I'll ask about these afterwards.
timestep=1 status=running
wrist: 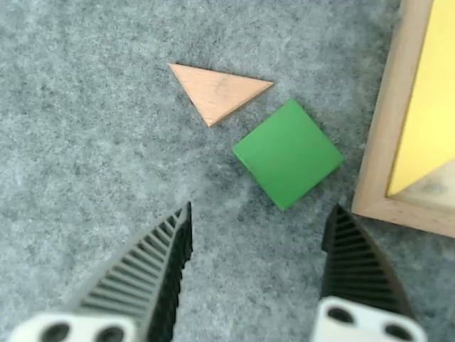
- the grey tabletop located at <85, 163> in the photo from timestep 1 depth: 15.9 cm
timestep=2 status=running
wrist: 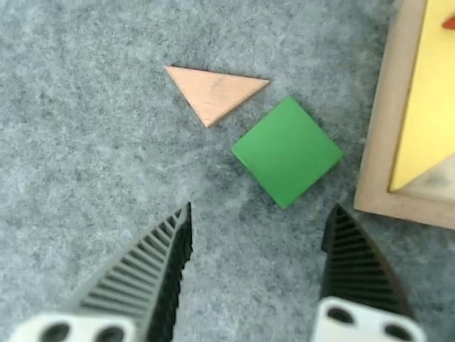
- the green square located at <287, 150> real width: 3.5 cm
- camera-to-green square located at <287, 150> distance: 14.1 cm
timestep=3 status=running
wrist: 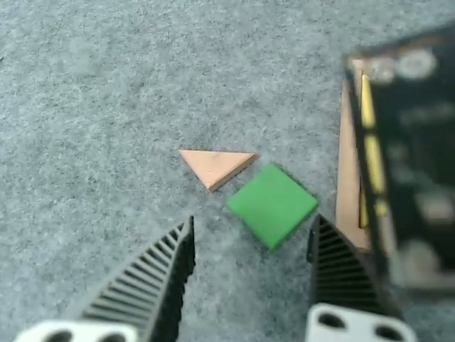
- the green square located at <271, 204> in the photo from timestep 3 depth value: 16.5 cm
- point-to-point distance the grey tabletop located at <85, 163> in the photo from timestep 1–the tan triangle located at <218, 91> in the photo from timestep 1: 7.5 cm
